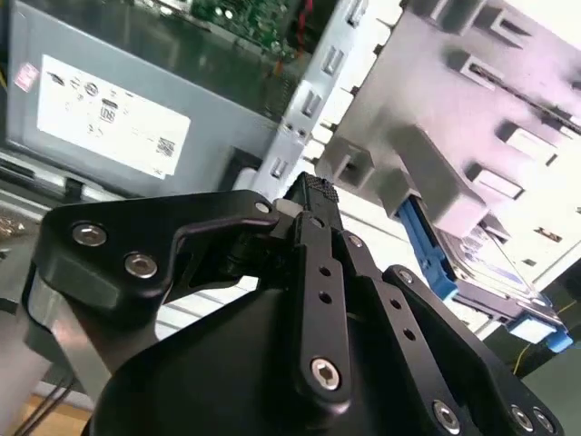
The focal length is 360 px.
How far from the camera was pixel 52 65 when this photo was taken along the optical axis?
0.182 m

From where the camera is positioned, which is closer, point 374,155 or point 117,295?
point 117,295

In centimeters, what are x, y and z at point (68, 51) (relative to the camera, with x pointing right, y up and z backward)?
(-11.1, 8.2, -17.8)

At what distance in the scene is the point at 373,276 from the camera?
0.370 ft

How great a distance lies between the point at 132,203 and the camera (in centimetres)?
9.0

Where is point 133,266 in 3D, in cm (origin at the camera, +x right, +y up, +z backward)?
(-3.1, -1.0, -7.2)

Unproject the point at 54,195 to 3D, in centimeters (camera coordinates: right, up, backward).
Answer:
(-13.8, 1.2, -21.0)

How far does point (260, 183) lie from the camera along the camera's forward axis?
19.8cm

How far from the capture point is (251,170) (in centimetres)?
19.5

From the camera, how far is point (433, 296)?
11.4 centimetres

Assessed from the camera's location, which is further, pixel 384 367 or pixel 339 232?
pixel 339 232

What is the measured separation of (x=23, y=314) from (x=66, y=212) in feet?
0.082

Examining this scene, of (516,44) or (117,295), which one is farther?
(516,44)

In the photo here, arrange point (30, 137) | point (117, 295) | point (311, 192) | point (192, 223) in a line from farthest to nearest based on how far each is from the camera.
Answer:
point (30, 137) > point (311, 192) > point (192, 223) > point (117, 295)

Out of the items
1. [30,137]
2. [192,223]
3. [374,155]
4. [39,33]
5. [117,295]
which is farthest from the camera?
[374,155]

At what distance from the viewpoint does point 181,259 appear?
0.095 meters

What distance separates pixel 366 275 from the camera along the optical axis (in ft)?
0.365

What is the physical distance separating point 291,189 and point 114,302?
113mm

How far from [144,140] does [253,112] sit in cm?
6.4

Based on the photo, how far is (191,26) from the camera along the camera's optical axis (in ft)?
0.929

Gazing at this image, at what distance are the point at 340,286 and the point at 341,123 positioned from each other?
277mm

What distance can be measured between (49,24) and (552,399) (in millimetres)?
2165

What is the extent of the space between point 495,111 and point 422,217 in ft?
0.406
